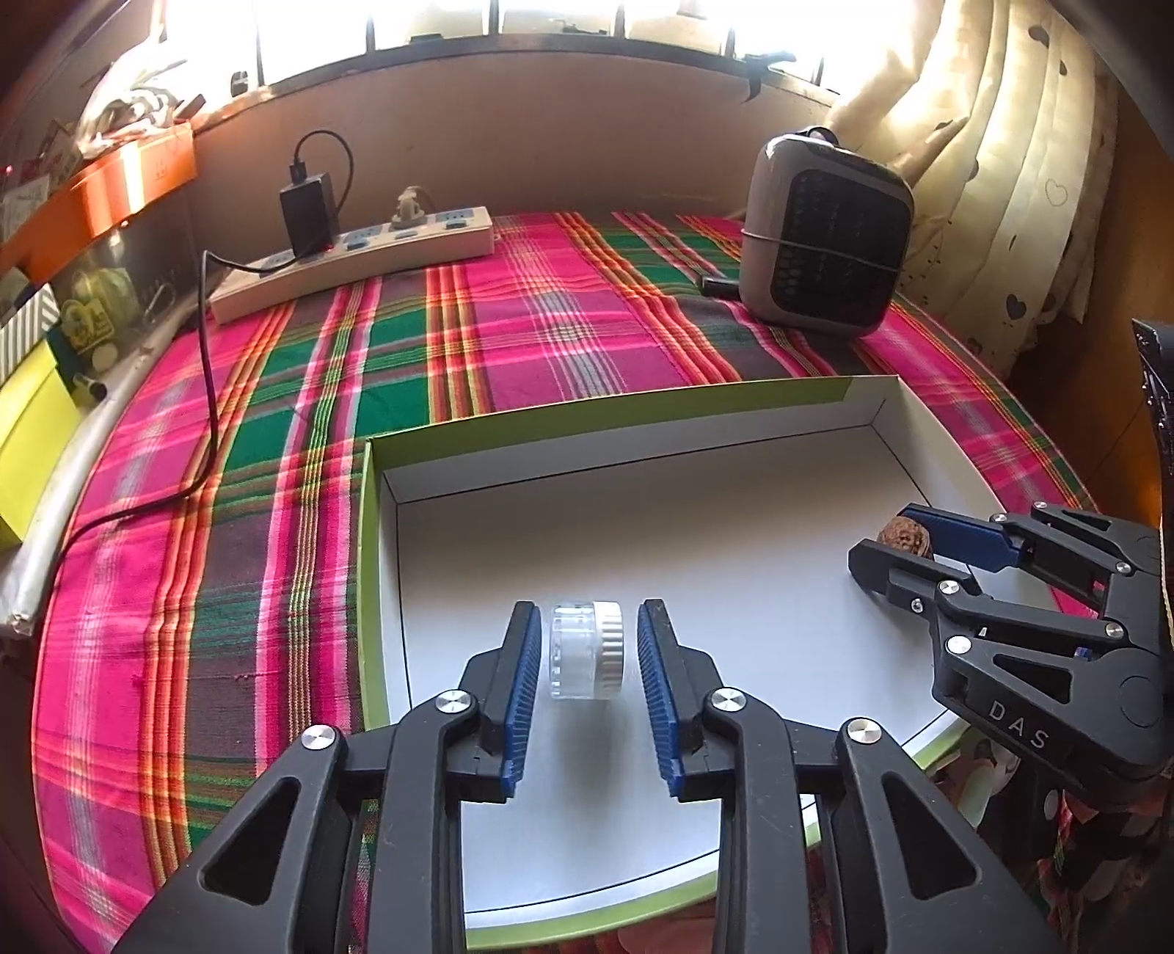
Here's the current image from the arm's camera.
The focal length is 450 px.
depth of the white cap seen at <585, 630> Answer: 11 cm
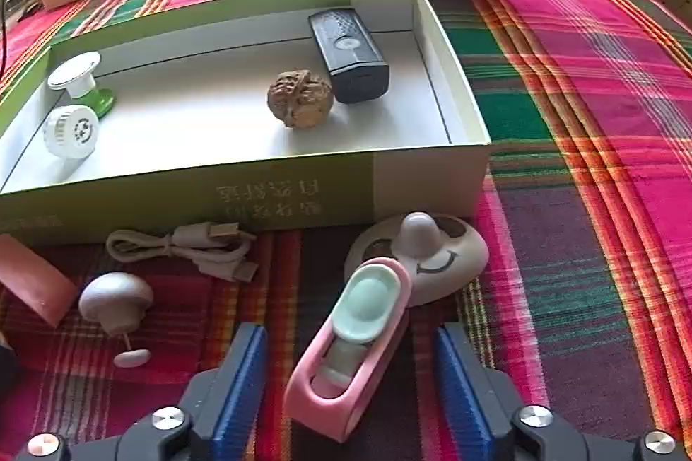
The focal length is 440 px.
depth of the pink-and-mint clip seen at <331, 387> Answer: 10 cm
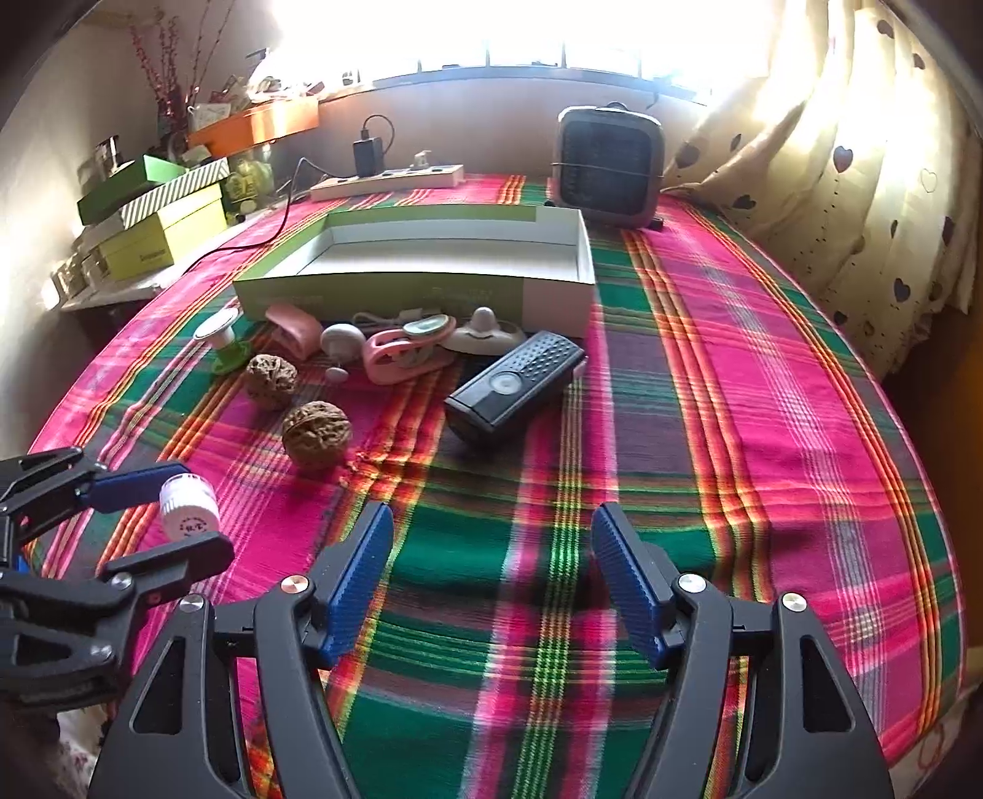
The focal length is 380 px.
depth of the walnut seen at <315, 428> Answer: 14 cm
